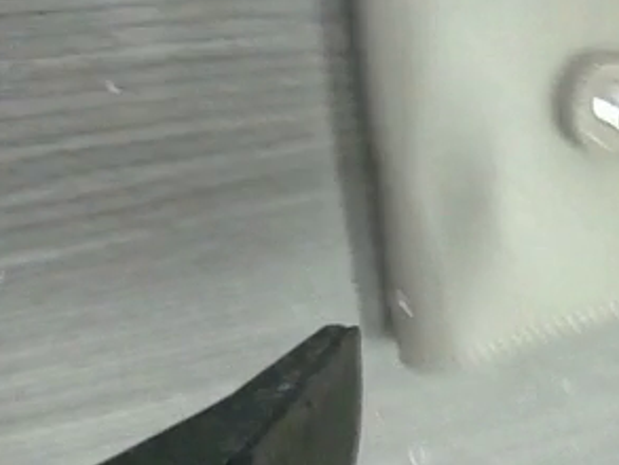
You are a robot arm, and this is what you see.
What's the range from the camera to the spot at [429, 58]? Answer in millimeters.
183 mm.
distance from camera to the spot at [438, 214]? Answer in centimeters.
19.2 cm.
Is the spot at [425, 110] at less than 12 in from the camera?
Yes.
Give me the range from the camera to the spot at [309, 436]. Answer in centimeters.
11.8 cm.
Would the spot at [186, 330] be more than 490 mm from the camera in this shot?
No.
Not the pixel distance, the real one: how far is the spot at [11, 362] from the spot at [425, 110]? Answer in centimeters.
9.5 cm.
